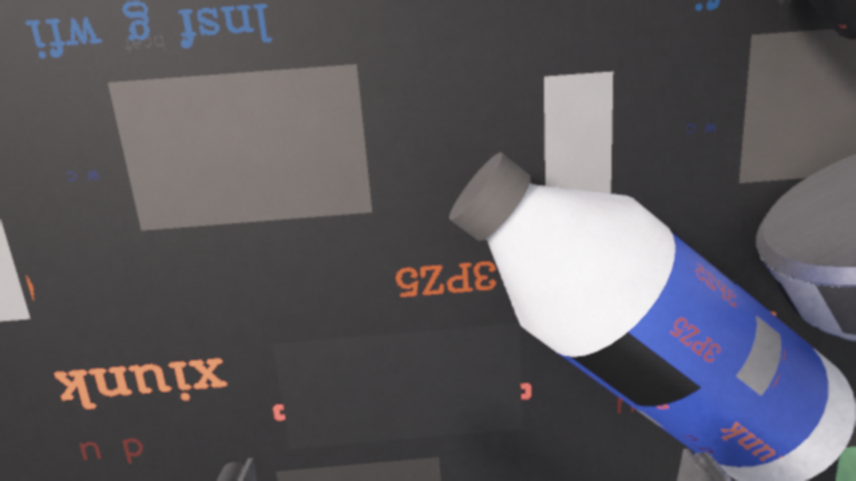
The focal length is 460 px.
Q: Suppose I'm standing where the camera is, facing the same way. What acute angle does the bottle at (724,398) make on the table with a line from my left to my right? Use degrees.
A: approx. 37°
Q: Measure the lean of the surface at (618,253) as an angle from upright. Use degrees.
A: approx. 53°
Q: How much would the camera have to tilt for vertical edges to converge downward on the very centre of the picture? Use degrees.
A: approx. 13°
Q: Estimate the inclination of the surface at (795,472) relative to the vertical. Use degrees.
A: approx. 70°
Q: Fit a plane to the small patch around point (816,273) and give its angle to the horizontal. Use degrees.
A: approx. 81°
